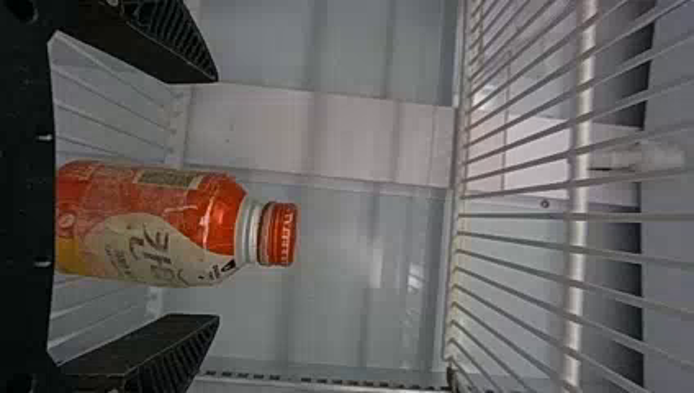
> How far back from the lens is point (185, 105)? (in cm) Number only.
33.9
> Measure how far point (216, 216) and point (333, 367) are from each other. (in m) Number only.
0.241
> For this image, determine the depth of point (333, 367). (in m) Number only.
0.353
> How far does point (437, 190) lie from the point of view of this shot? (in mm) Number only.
371
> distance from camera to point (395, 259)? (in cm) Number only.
36.8
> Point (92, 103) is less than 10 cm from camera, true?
No.
